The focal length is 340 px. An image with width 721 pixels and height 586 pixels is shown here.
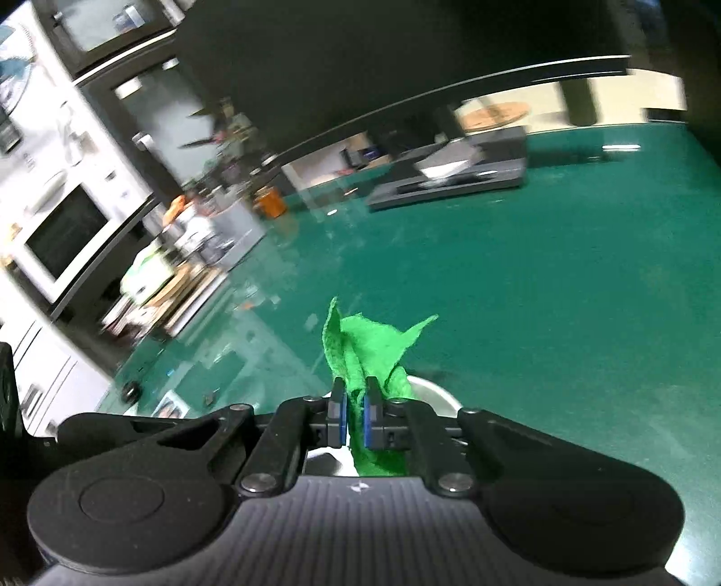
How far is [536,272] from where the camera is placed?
0.798ft

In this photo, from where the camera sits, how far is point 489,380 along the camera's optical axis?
0.204 meters

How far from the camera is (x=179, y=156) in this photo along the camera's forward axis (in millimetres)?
1204

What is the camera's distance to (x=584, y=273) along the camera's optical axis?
0.707 feet

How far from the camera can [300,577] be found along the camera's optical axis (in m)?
0.034

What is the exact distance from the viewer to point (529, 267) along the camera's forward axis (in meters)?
0.251

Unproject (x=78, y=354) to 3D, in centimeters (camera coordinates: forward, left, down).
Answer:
(78.6, 90.1, 15.6)

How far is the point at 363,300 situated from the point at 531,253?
6.63 inches

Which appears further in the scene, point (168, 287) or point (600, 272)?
point (168, 287)

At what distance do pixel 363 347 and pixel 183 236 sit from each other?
65.5 centimetres

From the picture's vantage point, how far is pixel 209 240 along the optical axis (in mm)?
657

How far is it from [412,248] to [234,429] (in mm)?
309

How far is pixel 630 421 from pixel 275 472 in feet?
0.607

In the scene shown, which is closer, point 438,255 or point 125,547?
point 125,547

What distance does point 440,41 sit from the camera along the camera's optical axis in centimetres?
27.0

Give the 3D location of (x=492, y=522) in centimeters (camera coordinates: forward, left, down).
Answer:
(4.4, -2.3, 3.6)

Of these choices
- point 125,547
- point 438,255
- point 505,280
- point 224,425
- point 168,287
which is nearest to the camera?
point 125,547

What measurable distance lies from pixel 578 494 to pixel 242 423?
0.079 m

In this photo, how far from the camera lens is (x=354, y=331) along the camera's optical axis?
165 mm

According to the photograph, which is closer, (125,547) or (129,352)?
(125,547)

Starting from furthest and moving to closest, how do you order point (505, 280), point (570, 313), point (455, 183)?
point (455, 183)
point (505, 280)
point (570, 313)

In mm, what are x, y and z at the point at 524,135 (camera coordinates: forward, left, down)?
(384, -234, -242)

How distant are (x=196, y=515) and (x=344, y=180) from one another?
0.686 meters
